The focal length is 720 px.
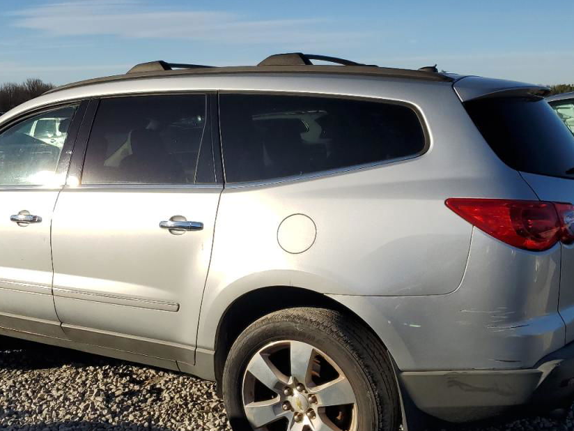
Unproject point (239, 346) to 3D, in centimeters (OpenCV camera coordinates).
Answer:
(-21, 58, 320)

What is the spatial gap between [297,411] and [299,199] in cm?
92

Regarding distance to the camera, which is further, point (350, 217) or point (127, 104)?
point (127, 104)

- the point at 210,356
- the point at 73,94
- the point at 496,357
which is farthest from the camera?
the point at 73,94

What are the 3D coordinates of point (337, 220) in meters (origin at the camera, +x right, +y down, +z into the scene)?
(0.20, 0.02, 2.98)

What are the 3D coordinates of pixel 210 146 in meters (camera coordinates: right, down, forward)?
(-0.37, -0.33, 3.47)

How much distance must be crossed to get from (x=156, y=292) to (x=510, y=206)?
166 centimetres

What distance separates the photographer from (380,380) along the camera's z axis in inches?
116

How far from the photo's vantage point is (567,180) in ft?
10.1

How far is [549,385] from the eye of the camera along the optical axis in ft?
9.22

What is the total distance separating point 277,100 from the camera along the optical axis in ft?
11.1

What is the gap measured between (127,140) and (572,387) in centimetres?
239

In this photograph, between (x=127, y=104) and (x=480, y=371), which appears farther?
(x=127, y=104)

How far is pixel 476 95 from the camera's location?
3.06m

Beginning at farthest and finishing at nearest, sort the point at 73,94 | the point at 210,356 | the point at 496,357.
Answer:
1. the point at 73,94
2. the point at 210,356
3. the point at 496,357

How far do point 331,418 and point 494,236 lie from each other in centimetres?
106

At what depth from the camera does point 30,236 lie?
385 cm

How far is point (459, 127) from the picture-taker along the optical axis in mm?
2965

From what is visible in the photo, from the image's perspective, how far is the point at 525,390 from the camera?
2.80 metres

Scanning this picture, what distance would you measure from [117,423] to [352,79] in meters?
2.17

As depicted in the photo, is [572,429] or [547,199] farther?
[572,429]

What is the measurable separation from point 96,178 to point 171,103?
557mm

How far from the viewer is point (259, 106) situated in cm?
342
